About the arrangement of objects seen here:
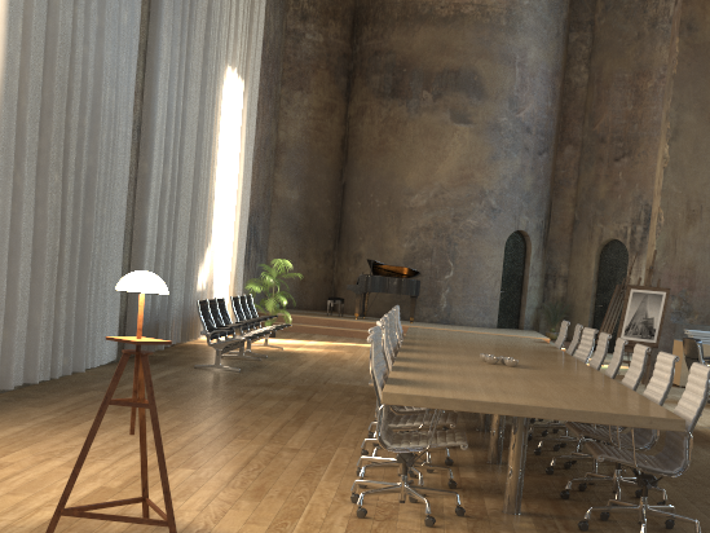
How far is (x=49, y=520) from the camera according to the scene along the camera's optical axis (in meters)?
5.67

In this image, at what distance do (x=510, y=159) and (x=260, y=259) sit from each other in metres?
6.03

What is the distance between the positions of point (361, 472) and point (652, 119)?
65.6ft

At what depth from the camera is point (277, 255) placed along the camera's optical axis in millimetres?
26049

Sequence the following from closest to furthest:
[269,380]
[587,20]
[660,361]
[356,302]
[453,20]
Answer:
[660,361] < [269,380] < [356,302] < [453,20] < [587,20]

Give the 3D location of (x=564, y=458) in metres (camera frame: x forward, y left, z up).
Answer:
(8.30, -1.56, -1.43)

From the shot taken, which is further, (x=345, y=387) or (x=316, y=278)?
(x=316, y=278)

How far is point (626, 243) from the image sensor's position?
25.6 metres

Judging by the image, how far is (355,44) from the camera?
27.5 metres

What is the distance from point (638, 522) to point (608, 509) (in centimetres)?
48

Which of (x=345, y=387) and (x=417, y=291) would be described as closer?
(x=345, y=387)

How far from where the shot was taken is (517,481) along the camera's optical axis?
6.73 metres

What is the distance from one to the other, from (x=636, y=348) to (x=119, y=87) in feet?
21.8

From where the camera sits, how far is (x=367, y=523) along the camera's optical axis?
618cm

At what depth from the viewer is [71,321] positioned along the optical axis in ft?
37.6

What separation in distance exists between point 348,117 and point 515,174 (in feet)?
14.3

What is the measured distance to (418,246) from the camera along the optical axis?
2555 centimetres

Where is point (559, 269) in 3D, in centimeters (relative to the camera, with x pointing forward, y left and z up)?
(2723, -492, -8)

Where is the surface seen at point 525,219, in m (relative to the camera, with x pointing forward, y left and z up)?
(26.09, -3.92, 1.07)

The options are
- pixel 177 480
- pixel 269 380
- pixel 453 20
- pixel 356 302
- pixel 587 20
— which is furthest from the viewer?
pixel 587 20

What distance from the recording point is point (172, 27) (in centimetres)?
1490

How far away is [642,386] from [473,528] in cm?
1161

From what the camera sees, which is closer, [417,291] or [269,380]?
[269,380]
